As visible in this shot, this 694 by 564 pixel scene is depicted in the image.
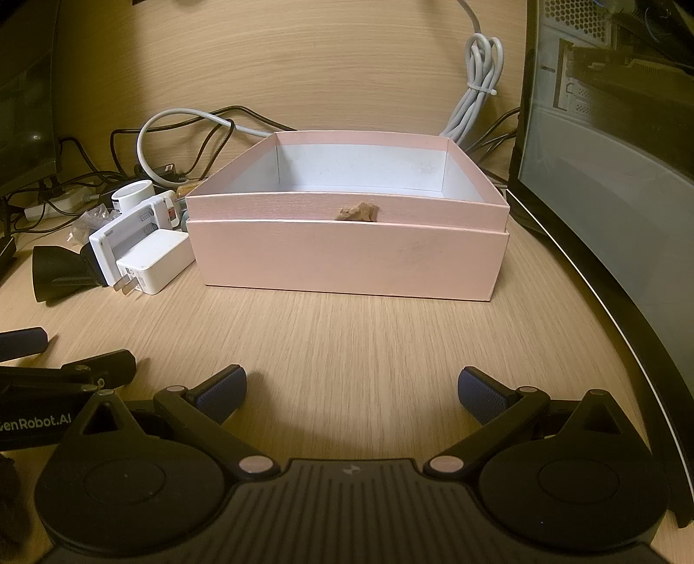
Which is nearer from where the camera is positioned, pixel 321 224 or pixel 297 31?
pixel 321 224

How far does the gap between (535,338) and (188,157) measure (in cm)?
47.1

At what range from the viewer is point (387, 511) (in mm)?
43

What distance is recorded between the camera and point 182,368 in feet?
0.533

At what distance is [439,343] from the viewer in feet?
0.591

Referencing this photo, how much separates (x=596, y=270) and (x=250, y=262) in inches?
9.43

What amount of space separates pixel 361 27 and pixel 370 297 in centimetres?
32.7

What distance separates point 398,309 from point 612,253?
157 millimetres

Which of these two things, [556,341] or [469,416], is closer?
[469,416]

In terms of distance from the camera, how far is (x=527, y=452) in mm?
53

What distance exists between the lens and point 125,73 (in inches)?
12.02

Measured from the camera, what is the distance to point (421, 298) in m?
0.210

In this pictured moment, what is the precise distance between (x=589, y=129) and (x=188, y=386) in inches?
12.79

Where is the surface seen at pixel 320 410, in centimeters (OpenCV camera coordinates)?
(-1.5, 5.5, 14.7)

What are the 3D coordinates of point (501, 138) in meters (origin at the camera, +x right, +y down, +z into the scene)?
(0.187, -0.193, 0.337)

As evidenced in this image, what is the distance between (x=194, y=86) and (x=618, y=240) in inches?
19.26

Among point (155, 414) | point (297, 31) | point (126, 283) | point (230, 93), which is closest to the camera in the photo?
point (155, 414)

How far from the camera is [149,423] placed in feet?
0.234

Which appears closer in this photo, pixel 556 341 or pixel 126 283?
pixel 556 341

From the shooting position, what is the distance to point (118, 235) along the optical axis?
20.8 cm

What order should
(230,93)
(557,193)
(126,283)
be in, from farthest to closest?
(230,93) > (557,193) > (126,283)

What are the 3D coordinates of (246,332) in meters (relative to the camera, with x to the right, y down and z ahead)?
(-0.062, 0.023, 0.186)

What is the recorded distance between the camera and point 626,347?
6.70 inches
